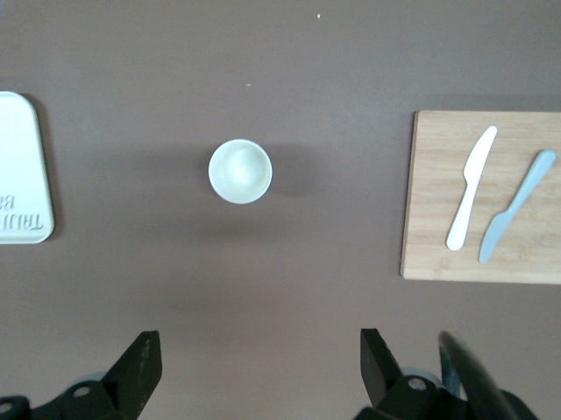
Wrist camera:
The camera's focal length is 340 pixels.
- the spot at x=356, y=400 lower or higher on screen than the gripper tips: Lower
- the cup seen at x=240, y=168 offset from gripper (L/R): Left by 41 mm
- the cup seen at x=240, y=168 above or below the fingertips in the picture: Above
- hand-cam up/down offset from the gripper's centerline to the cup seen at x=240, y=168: Up by 83 mm
